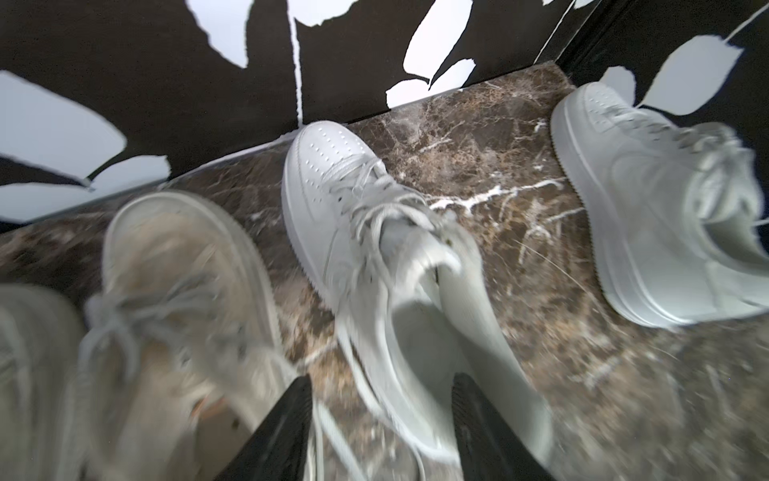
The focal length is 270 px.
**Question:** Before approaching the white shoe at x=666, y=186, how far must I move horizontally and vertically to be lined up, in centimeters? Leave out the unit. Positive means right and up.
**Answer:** (25.3, 1.6)

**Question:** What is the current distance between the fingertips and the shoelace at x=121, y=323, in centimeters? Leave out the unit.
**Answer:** 14.0

